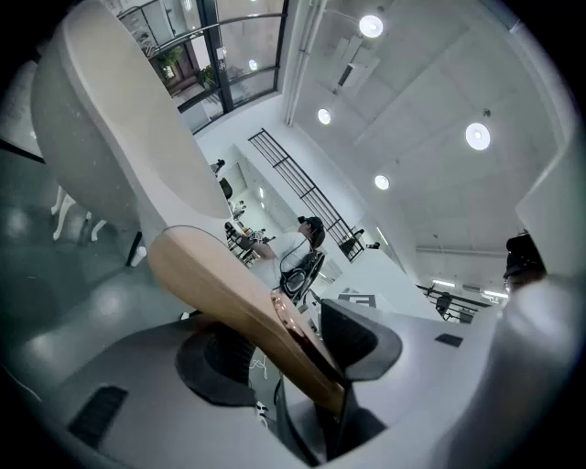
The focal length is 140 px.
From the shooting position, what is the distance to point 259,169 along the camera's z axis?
13.759 feet

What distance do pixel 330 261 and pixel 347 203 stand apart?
83.45 inches

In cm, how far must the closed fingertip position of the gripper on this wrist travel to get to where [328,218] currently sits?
455.9

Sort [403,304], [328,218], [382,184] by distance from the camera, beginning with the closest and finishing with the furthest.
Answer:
1. [403,304]
2. [382,184]
3. [328,218]

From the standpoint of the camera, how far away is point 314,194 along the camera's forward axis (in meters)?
4.429

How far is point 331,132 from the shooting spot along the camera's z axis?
13.196ft

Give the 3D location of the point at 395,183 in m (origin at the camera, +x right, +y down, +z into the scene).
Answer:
(3.532, -1.710, 3.926)

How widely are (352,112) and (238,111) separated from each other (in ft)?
10.909

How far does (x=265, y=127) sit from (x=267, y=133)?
289 mm

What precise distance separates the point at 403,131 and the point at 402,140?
0.271m

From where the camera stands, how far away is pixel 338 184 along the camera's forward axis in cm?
463.5

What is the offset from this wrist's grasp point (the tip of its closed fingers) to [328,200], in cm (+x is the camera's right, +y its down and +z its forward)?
(122.3, -118.3, 438.9)

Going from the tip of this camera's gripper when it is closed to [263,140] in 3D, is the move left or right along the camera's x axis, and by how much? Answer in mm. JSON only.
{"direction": "left", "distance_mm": 1001}

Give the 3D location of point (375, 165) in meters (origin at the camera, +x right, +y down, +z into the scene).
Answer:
(2.838, -2.308, 3.962)

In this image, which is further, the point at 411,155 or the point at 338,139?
the point at 338,139

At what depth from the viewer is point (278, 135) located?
4.331m

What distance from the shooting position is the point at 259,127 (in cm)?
403.9

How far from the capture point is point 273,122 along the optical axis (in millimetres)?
4176

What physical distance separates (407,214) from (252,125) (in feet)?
20.904

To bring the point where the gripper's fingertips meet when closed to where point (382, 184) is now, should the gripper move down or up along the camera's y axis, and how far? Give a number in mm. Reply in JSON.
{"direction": "up", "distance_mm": 1497}

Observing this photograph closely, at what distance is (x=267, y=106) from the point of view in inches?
132.45

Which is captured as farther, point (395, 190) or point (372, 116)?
point (395, 190)

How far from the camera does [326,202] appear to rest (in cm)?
448.6

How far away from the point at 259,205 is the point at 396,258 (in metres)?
6.494

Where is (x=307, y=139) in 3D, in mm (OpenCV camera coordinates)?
(573, -3488, 4528)

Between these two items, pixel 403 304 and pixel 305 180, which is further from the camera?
pixel 305 180

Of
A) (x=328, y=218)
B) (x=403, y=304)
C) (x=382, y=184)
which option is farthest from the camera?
(x=328, y=218)
